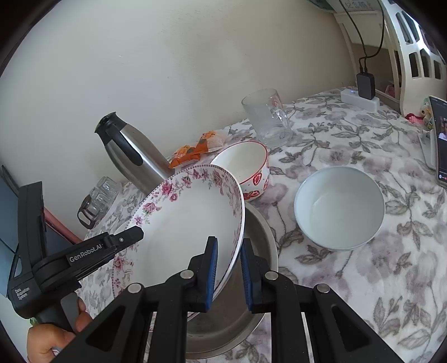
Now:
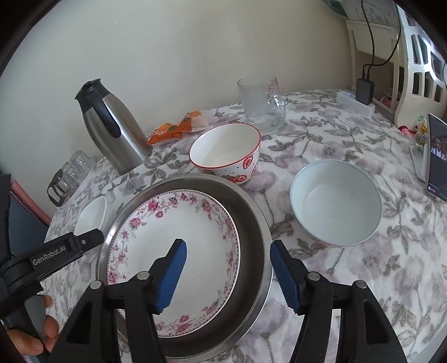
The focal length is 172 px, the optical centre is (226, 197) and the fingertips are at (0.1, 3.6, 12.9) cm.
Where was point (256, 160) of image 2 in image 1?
[267, 175]
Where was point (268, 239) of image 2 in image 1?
[273, 247]
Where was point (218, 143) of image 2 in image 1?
[230, 164]
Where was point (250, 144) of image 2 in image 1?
[258, 162]
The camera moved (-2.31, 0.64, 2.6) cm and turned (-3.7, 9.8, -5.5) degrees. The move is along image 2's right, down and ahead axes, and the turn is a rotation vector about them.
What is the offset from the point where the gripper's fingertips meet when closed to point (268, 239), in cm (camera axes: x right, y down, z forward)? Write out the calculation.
Match in image 1: (273, 247)
Lens distortion: small
Corrected for the turn = (273, 247) rotated by (3.7, -9.8, 5.5) degrees = (238, 237)
Parallax in x = 238 - 268 = -30 px
Pixels from centre = 238 - 226 = 12 px
Depth = (focal length * move right - pixels from centre * move ahead) / parallax = (172 * (-2.31) - 12 * 2.6) / (-30) = (-397.32 - 31.2) / (-30) = -428.52 / (-30) = 14.3 cm
Right of the camera ~ 3.6 cm
Down from the camera ~ 3.6 cm
Offset = (right, down, depth) - fingertips = (3.6, 3.6, 14.3) - (0.1, 3.6, 12.9) = (3.5, 0.0, 1.4) cm
If I closed now, would that point be between the fingertips? maybe
